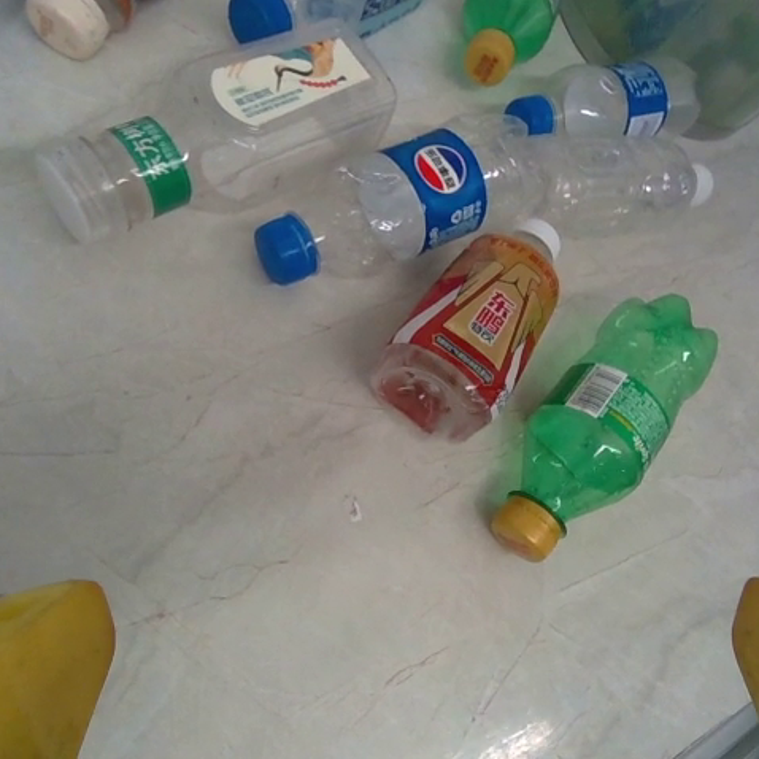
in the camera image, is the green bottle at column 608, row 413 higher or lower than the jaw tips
Higher.

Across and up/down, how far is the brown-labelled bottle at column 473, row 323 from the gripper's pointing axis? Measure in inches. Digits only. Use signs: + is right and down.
1.0, 1.0

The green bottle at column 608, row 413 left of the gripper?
Nope.

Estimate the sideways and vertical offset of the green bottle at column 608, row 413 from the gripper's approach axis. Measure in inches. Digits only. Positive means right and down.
3.5, 2.7

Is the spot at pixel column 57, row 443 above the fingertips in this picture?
Yep.

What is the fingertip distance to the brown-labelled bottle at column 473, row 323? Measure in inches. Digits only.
7.6

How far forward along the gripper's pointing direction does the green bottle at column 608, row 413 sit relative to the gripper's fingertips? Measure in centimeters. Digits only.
18.5

